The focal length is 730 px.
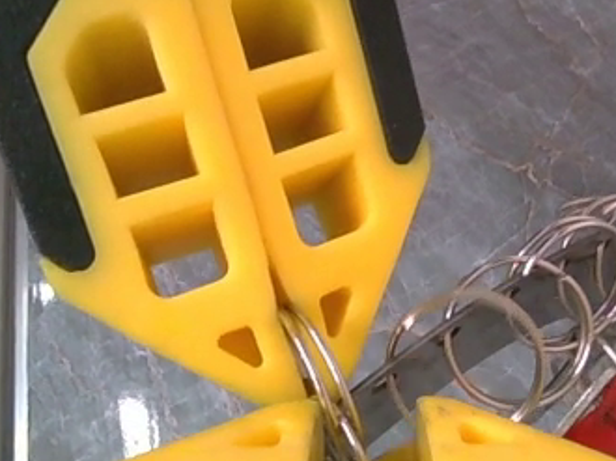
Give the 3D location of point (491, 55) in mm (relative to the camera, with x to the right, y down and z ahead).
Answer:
(97, -93, 373)

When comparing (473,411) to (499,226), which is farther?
(499,226)

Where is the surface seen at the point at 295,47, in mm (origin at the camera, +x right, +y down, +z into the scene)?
(-2, -26, 102)

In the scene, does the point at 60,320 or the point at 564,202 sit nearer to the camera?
the point at 564,202

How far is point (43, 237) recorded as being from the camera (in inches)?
3.46

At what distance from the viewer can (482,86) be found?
1.190 ft

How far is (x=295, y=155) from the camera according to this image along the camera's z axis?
0.315ft

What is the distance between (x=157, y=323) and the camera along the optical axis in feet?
0.307

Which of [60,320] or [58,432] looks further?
[60,320]

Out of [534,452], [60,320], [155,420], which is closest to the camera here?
[534,452]

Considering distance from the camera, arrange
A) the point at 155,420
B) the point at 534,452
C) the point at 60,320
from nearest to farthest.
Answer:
the point at 534,452 < the point at 155,420 < the point at 60,320

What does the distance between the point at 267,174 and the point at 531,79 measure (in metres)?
0.297

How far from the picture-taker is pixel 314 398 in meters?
0.099

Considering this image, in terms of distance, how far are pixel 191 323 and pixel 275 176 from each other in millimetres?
21

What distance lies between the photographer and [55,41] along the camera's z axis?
85 mm

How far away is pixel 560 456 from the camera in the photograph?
0.243 ft

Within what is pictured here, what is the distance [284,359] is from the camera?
98mm

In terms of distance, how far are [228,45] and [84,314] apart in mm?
279

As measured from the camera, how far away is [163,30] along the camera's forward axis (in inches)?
3.41

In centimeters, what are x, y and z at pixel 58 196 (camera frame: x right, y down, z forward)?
(-2.9, -0.4, 8.8)

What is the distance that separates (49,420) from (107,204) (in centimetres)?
26.1

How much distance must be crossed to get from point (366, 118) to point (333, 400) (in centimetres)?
3.8
